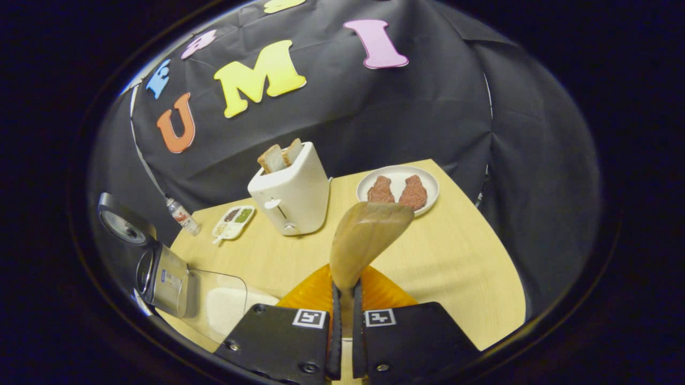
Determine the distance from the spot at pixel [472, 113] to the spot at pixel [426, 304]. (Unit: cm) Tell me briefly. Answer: roughly 83 centimeters
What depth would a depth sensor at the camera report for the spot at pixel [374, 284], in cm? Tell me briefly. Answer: Roughly 10 centimeters from the viewpoint.
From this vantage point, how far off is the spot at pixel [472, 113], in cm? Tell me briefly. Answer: 50 centimeters from the camera.
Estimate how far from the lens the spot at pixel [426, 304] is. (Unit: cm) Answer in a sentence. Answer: The camera is 6 centimeters from the spot at pixel [426, 304].
